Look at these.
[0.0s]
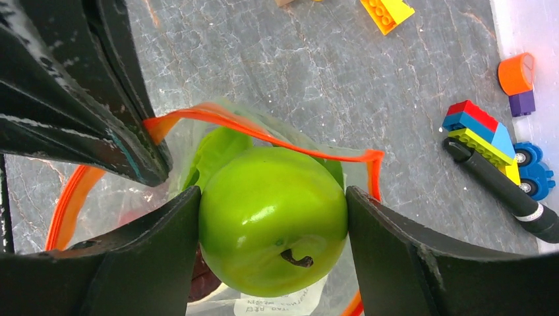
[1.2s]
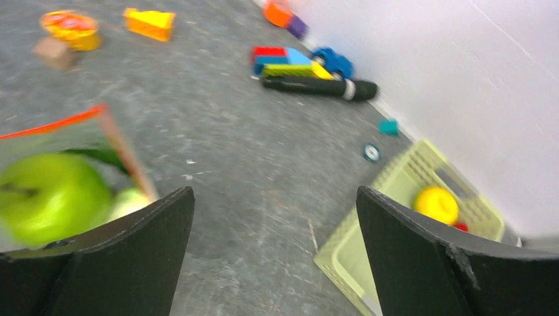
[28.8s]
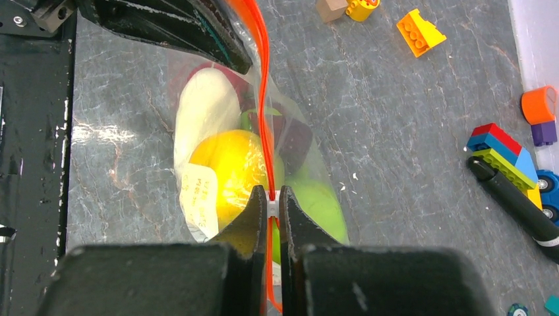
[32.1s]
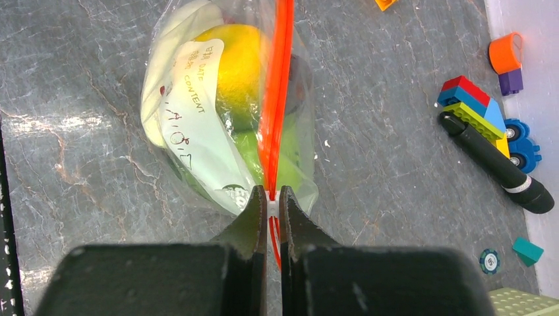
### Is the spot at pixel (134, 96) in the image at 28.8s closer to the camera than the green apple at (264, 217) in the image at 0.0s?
no

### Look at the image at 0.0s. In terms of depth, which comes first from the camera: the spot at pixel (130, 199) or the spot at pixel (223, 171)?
the spot at pixel (223, 171)

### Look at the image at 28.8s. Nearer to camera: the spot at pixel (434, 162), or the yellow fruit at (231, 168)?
the yellow fruit at (231, 168)

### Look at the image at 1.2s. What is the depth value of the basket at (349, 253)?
around 463 mm

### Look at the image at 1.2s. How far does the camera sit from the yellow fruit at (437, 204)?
around 492 mm

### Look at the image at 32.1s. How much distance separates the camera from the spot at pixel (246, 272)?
around 47 mm

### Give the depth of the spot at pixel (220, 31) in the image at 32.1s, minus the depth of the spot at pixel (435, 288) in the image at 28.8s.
148 mm

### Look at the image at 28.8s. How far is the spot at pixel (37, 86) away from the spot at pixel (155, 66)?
around 128 mm

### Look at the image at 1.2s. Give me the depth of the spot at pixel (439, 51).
around 479 mm

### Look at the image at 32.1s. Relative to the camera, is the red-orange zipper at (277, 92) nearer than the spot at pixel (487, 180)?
yes

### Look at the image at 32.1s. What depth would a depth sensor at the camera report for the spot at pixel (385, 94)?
around 418 mm

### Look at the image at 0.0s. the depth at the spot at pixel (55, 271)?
around 48 mm

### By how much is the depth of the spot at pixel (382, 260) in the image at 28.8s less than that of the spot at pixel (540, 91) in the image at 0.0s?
427 mm

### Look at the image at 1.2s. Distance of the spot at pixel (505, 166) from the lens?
around 542 mm

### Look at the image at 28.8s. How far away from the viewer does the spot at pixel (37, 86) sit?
around 317 mm

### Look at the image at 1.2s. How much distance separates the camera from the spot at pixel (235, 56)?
around 533 mm

